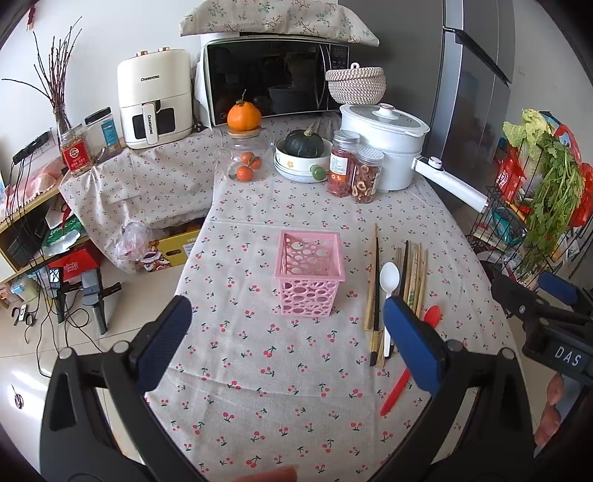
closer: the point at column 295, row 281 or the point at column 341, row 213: the point at column 295, row 281
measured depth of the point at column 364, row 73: 43.8 cm
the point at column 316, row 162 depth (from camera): 49.5 cm
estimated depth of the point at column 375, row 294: 32.6 cm
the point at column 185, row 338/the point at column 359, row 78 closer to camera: the point at column 185, row 338
